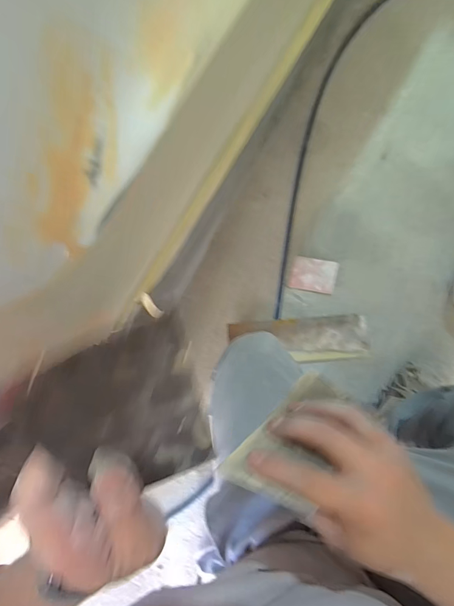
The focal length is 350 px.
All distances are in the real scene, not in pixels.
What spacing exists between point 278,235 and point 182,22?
25.01 inches

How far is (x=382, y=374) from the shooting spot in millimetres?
739

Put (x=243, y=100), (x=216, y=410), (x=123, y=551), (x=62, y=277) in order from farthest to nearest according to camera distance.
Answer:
(x=216, y=410) > (x=243, y=100) > (x=62, y=277) > (x=123, y=551)

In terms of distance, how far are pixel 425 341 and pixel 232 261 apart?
465mm

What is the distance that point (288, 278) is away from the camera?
81.3cm

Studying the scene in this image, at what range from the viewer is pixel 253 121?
35.2cm

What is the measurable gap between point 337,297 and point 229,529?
53.6 centimetres

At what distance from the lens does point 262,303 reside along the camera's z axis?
81.7 cm

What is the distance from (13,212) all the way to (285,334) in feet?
2.193

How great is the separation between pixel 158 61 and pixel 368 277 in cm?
68.9

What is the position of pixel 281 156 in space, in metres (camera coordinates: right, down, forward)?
(0.130, -0.337, 0.863)

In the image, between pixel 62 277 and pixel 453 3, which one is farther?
pixel 453 3

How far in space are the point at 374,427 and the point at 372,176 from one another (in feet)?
2.355

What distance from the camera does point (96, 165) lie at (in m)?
0.207

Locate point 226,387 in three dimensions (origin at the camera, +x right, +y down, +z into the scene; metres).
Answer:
(0.000, 0.147, 0.579)

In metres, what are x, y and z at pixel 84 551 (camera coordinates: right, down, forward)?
(-0.071, 0.125, 0.163)

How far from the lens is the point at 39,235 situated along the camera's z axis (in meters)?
0.191

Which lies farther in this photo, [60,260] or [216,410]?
[216,410]

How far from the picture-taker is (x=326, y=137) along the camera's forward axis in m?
0.859

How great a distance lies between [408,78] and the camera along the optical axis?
842mm

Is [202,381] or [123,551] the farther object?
[202,381]

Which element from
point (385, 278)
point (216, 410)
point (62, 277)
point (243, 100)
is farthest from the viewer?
point (385, 278)

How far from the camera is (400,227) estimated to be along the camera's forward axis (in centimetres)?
78.9
